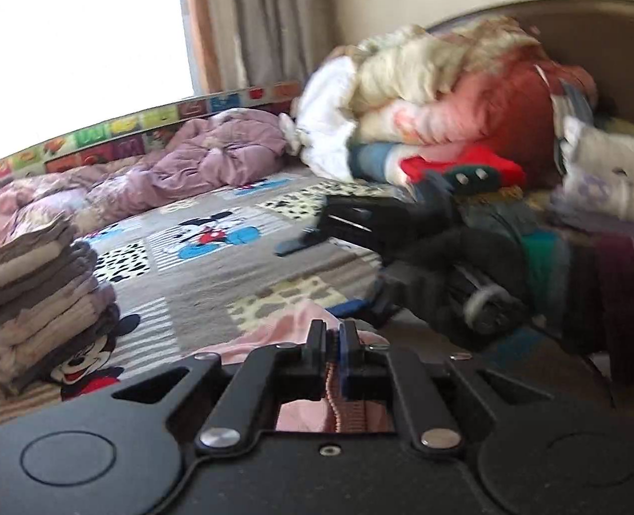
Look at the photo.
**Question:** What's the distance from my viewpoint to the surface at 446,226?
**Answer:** 0.331 m

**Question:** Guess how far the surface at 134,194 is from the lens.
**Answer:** 1.305 m

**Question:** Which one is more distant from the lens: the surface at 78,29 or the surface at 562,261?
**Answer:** the surface at 78,29

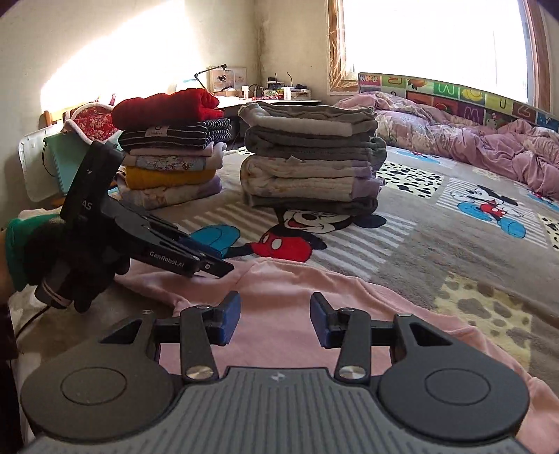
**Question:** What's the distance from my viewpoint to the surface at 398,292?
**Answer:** 0.265 m

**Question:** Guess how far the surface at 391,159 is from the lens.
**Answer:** 0.862 m

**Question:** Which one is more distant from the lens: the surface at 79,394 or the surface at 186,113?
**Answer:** the surface at 186,113

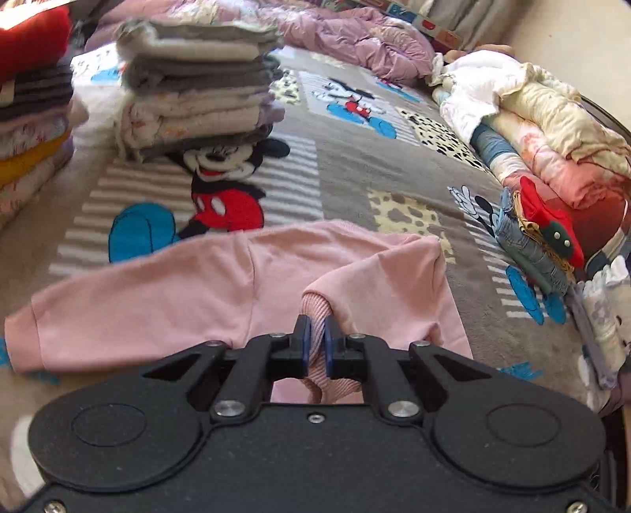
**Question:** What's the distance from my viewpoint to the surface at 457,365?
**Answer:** 0.079 m

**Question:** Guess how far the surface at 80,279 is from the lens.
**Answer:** 0.204 m

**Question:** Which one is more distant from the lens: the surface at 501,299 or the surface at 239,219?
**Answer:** the surface at 501,299

